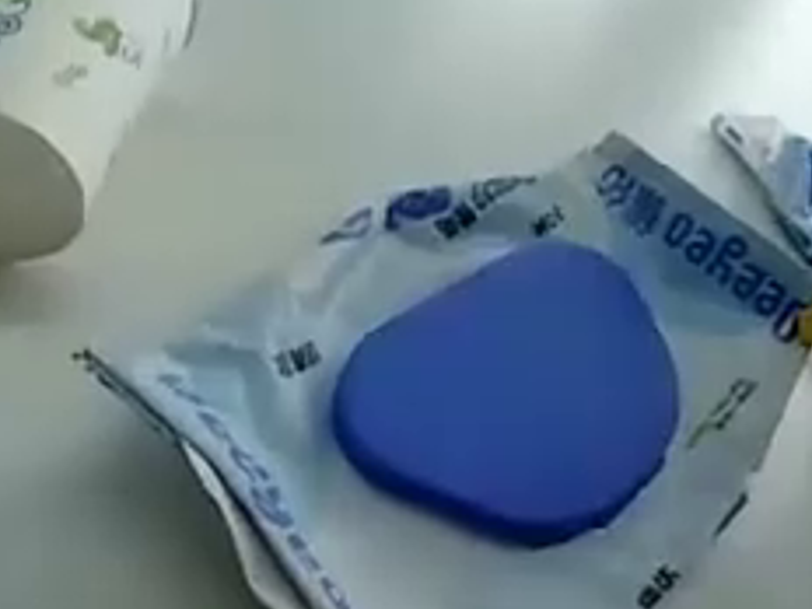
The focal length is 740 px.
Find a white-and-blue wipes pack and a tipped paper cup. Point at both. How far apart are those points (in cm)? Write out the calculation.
White-and-blue wipes pack: pixel (260, 390), depth ≈ 15.4 cm
Tipped paper cup: pixel (36, 75), depth ≈ 12.8 cm
Gap in the image plane ≈ 7.8 cm
Depth gap = 15.4 - 12.8 = 2.6 cm
Total distance = √(gap in the image plane² + depth gap²) = √(7.8² + 2.6²) = 8.2 cm
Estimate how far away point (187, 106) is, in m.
0.214
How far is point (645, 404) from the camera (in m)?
0.183
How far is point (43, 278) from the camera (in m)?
0.164
